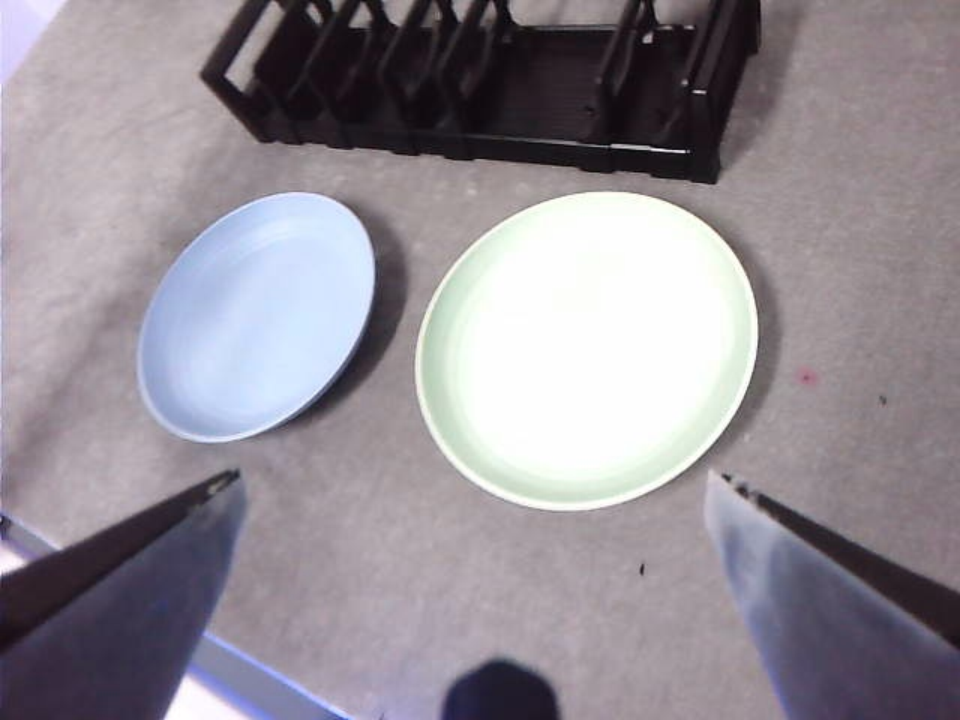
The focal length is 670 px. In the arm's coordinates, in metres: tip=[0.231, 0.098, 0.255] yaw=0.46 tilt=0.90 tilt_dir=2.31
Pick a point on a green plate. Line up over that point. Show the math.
Green plate: pixel (588, 345)
Going straight down, the gripper lands at: (647, 626)
Gap right in the image ≈ -0.019 m
Gap up in the image ≈ 0.160 m
Image right, in the arm's axes = (cos(yaw), sin(yaw)) = (cos(0.46), sin(0.46)) = (0.896, 0.444)
Image up, in the arm's axes = (-sin(yaw), cos(yaw)) = (-0.444, 0.896)
Move = gap right × image right + gap up × image up = -0.019 × (0.896, 0.444) + 0.160 × (-0.444, 0.896) = (-0.088, 0.135) m
New position = tip + move = (0.231, 0.098) + (-0.088, 0.135) = (0.143, 0.233) m
Distance to move = √((-0.088)² + 0.135²) = 0.161 m
Lined up to begin with (within 0.02 m)? 0.161 ≥ 0.02, so no
